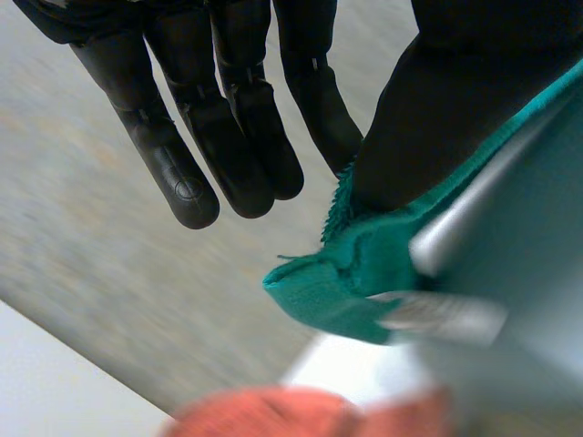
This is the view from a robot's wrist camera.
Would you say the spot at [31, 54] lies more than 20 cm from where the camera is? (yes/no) yes
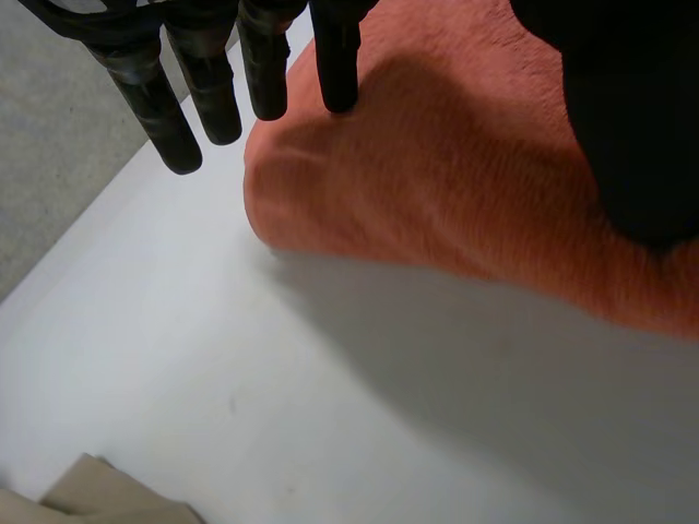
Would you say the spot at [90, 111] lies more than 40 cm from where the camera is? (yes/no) yes
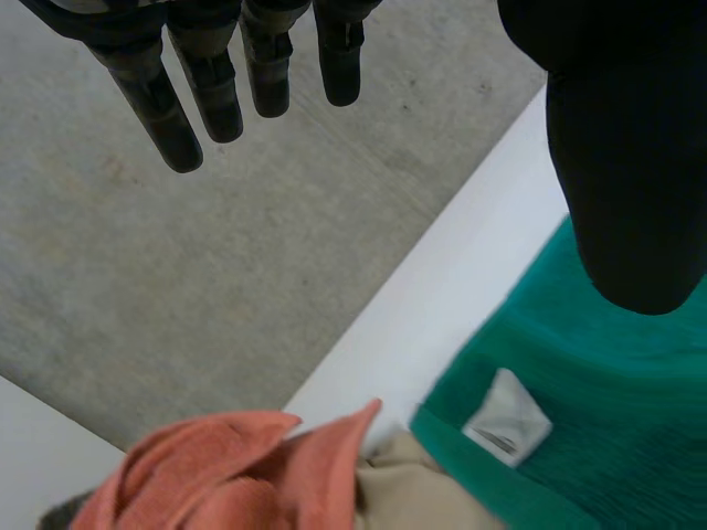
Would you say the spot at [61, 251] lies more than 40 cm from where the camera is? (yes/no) yes
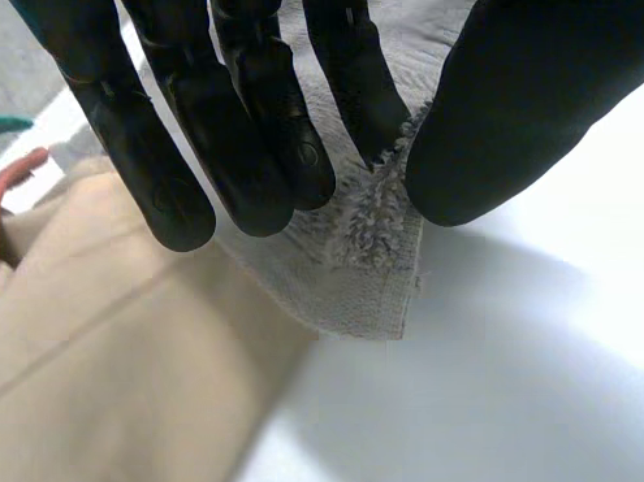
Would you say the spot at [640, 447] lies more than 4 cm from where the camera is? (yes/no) yes
